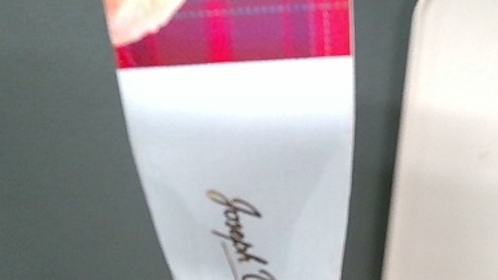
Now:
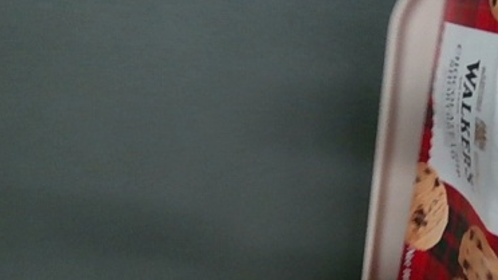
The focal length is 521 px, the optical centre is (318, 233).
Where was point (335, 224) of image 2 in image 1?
[376, 155]
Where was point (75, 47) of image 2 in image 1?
hidden
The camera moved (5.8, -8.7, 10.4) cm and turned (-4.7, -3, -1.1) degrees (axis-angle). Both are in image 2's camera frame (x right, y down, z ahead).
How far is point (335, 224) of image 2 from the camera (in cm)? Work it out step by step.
Match in image 1: (376, 155)
Lens distortion: small
Without the rotation = (376, 155) rotated by (4.7, 3, 1.1) degrees = (407, 111)
Parallax in y = 111 - 224 = -113 px
Pixels from centre = 111 - 233 = -122 px
Depth = (focal length * move down - pixels from centre * move ahead) / parallax = (521 * (-8.7) - (-122) * 10.4) / (-113) = (-4532.7 - (-1268.8)) / (-113) = -3263.9 / (-113) = 28.9 cm
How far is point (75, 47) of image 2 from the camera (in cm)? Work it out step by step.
Match in image 1: hidden, so can't triangulate
Depth by eye: about 26.1 cm
